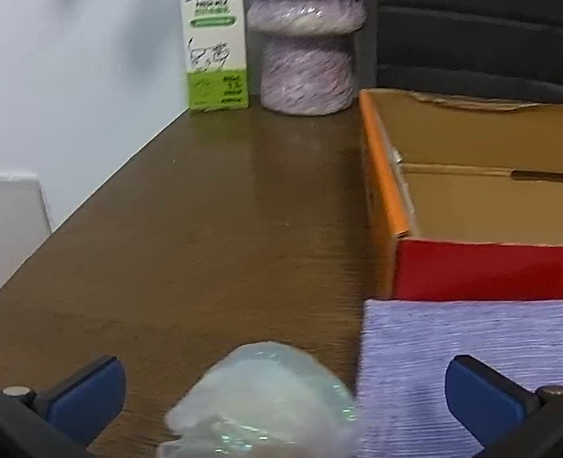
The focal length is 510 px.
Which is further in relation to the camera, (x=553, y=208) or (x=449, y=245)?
(x=553, y=208)

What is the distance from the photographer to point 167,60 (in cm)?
68.2

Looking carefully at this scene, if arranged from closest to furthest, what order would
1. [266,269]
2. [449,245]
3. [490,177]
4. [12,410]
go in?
[12,410] → [449,245] → [266,269] → [490,177]

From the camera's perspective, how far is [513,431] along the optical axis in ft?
0.25

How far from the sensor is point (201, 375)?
0.778 ft

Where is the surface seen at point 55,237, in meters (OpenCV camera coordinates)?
(-0.170, 0.006, 0.355)

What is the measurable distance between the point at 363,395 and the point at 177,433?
0.07 m

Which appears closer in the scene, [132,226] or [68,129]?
[132,226]

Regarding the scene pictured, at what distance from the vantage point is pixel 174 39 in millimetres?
664

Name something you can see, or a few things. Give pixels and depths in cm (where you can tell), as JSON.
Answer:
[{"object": "milk carton", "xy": [213, 13], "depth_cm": 53.9}, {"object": "open red cardboard box", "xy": [528, 274], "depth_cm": 19.7}, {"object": "folded purple cloth", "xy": [480, 351]}]

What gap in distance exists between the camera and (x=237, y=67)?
1.880 feet

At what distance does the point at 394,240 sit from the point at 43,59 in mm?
724

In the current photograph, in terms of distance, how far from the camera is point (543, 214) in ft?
1.17

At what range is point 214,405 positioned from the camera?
0.504ft

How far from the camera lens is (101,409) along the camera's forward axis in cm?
12.1

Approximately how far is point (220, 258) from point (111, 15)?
0.52 m

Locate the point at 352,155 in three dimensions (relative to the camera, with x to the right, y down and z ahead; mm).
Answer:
(66, -68, 463)

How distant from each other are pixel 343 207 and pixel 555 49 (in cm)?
31.6
